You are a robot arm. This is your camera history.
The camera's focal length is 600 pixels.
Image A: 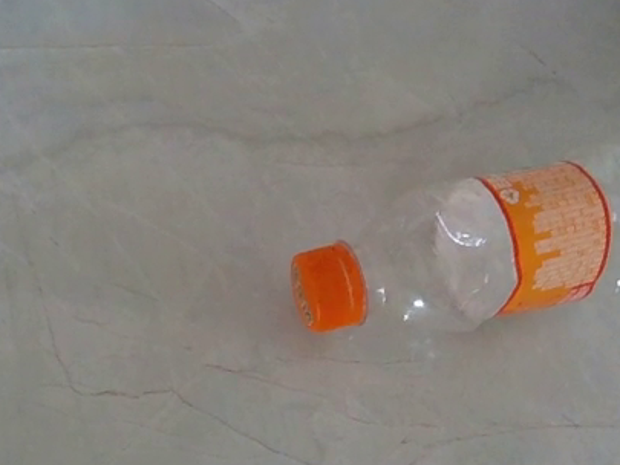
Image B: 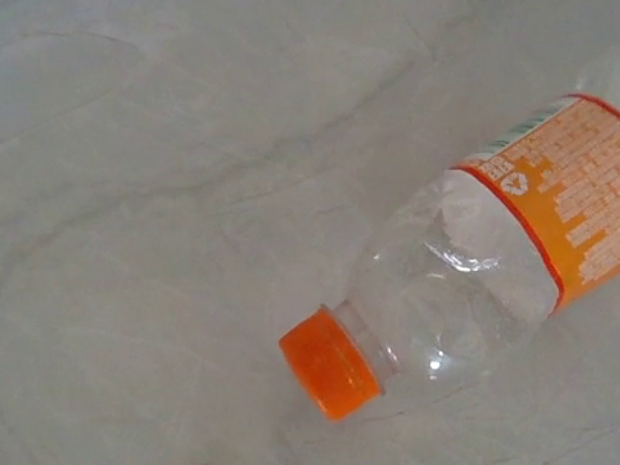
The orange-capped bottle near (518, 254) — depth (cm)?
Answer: 16.2
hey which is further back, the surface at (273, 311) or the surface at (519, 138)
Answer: surface at (273, 311)
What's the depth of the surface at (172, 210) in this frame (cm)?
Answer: 22.5
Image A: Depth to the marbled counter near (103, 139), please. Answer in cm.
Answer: 25.9
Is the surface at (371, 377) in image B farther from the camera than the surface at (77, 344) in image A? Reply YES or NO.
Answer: NO
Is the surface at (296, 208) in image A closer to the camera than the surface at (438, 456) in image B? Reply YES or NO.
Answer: NO
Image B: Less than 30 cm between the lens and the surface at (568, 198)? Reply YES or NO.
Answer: YES
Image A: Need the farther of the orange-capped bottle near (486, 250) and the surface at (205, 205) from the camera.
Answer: surface at (205, 205)
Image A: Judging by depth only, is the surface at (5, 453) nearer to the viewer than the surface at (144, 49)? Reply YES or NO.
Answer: YES
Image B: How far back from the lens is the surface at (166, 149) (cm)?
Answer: 23.3
